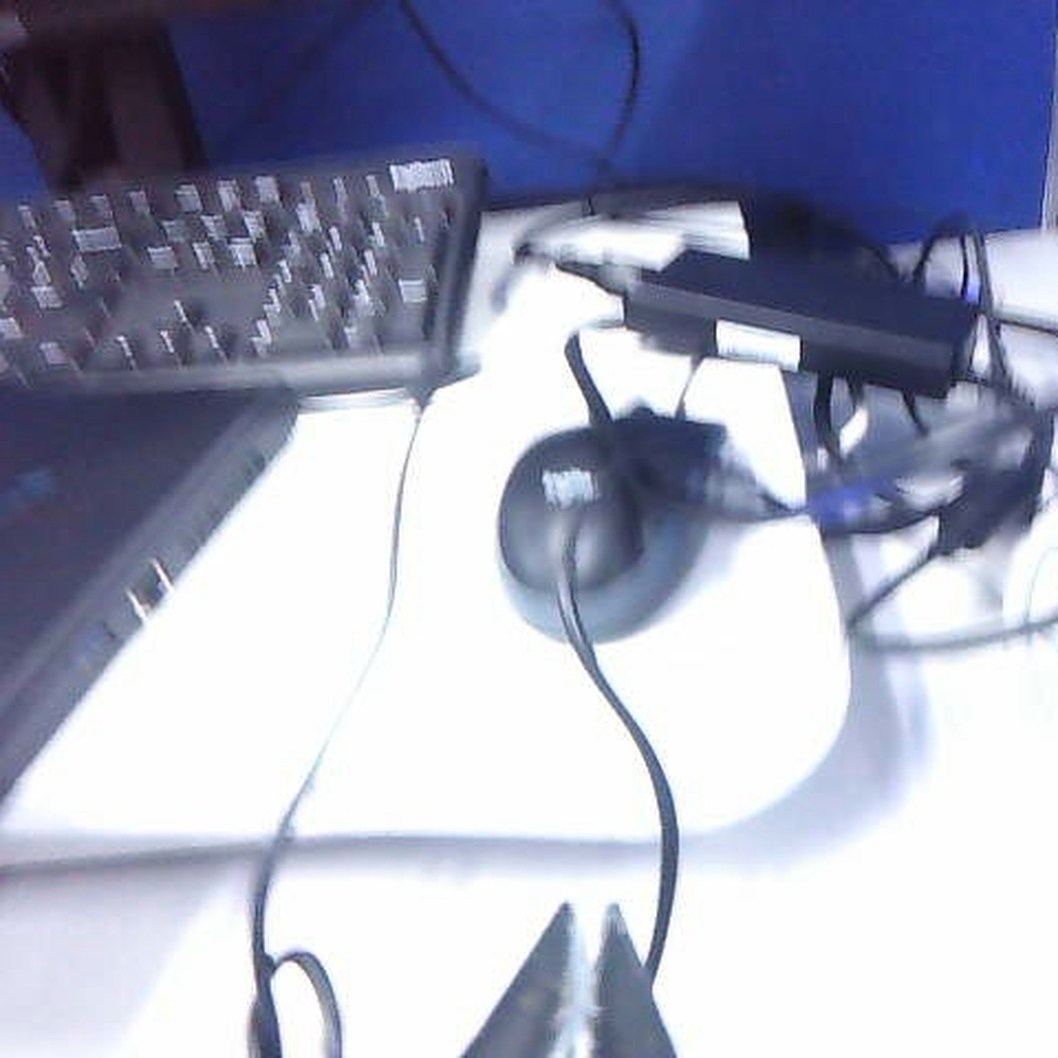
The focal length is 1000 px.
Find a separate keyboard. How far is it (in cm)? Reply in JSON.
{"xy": [303, 276], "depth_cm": 43.3}
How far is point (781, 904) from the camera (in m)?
0.228
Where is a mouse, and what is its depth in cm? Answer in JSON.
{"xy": [640, 541], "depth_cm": 25.4}
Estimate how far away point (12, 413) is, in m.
0.362
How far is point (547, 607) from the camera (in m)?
0.251
